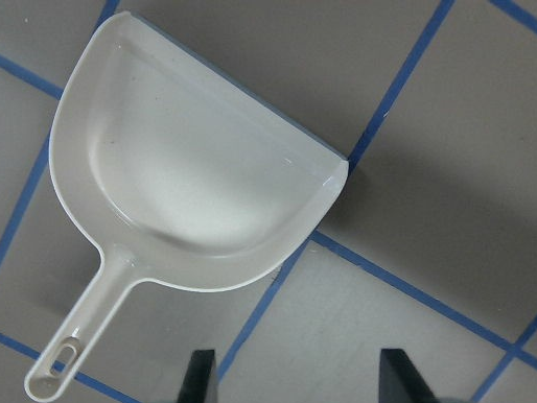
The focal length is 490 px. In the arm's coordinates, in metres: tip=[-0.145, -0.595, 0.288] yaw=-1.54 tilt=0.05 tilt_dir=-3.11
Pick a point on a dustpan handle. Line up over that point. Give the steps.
Dustpan handle: pixel (48, 380)
Going straight down, the gripper lands at: (285, 212)
Error right in the image ≈ -0.189 m
Error up in the image ≈ -0.116 m
Image right, in the arm's axes = (cos(yaw), sin(yaw)) = (cos(-1.54), sin(-1.54)) = (0.031, -1.000)
Image up, in the arm's axes = (-sin(yaw), cos(yaw)) = (1.000, 0.031)
Move = error right × image right + error up × image up = -0.189 × (0.031, -1.000) + (-0.116) × (1.000, 0.031) = (-0.122, 0.185) m
New position = tip + move = (-0.145, -0.595) + (-0.122, 0.185) = (-0.267, -0.410) m
Length of the move = √((-0.122)² + 0.185²) = 0.222 m
Already lined up (within 0.02 m)? 0.222 ≥ 0.02, so no
